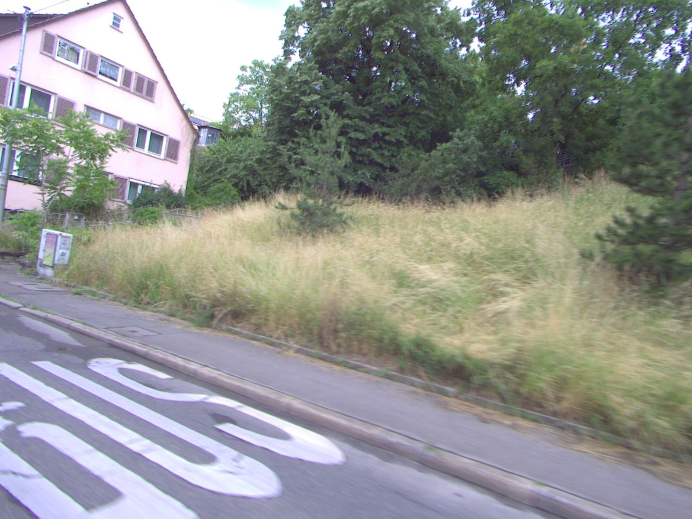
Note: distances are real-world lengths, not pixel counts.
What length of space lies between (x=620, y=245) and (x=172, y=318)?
9.07 meters

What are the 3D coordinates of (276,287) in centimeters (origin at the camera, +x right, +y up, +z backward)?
(-127, -50, -795)

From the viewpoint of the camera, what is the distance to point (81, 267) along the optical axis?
11.6 meters

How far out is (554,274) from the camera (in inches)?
337

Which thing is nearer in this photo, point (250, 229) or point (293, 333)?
point (293, 333)

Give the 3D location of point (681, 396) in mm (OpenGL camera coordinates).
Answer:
(3491, -1368, -4226)

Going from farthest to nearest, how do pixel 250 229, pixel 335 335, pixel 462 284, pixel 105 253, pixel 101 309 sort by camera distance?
pixel 250 229 > pixel 105 253 > pixel 101 309 > pixel 462 284 > pixel 335 335

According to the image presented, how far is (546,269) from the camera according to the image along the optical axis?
8.75m

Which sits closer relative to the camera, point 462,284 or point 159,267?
point 462,284

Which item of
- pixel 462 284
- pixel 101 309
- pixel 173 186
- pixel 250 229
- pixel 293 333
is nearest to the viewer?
pixel 293 333

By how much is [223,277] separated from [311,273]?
168cm

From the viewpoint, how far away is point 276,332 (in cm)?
759

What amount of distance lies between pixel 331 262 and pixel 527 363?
211 inches

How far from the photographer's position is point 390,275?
924 centimetres

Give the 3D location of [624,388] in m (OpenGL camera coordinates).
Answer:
(3.10, -1.38, -4.55)

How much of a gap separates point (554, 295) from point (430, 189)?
1498 centimetres

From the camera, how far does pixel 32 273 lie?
1313 centimetres

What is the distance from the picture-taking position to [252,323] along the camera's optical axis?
792 centimetres

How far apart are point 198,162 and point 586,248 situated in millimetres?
30772

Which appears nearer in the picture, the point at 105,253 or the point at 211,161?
the point at 105,253

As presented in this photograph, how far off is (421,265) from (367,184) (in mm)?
17318

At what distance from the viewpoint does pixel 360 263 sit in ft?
30.3

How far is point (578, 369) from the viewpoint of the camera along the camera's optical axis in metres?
4.90
